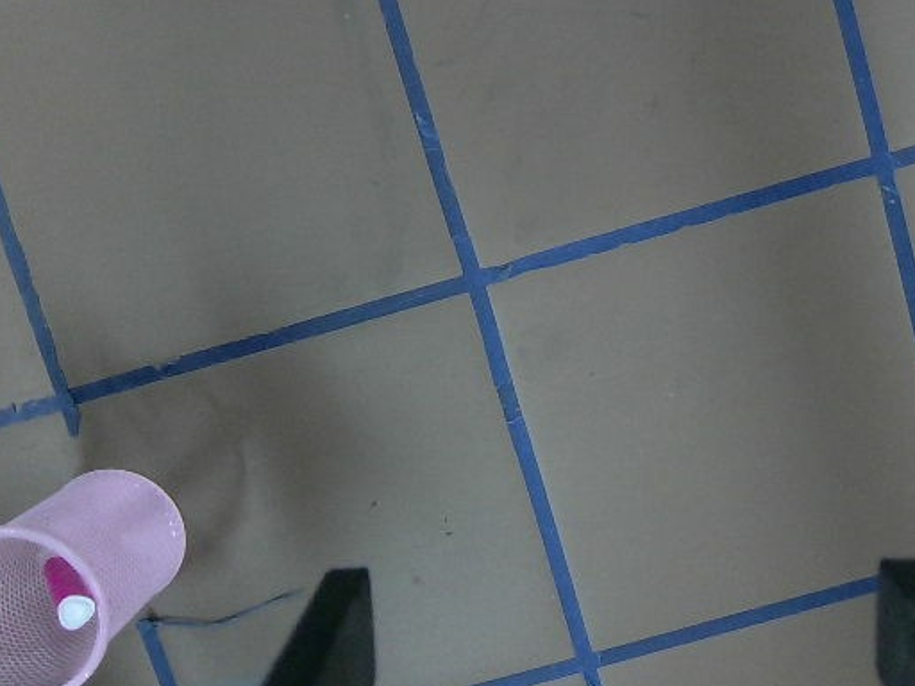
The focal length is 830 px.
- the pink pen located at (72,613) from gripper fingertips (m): 0.328
